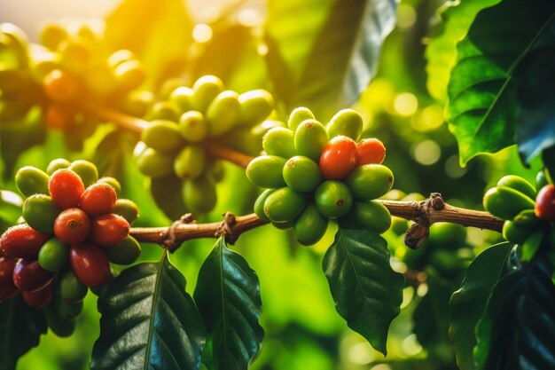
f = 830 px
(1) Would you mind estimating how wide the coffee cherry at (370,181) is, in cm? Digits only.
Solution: 1.1
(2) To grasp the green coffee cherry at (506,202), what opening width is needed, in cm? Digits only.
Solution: 0.9
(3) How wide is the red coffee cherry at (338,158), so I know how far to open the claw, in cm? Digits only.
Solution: 1.1
